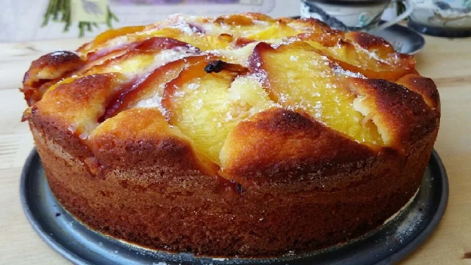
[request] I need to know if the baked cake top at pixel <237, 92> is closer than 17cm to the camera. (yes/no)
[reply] No.
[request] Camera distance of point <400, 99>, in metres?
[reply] 0.397m.
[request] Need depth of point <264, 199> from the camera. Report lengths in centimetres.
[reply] 36.8cm.
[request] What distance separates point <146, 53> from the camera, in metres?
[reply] 0.437m.
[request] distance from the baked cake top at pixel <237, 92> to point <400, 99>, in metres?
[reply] 0.094m.
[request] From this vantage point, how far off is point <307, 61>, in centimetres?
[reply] 42.5cm.
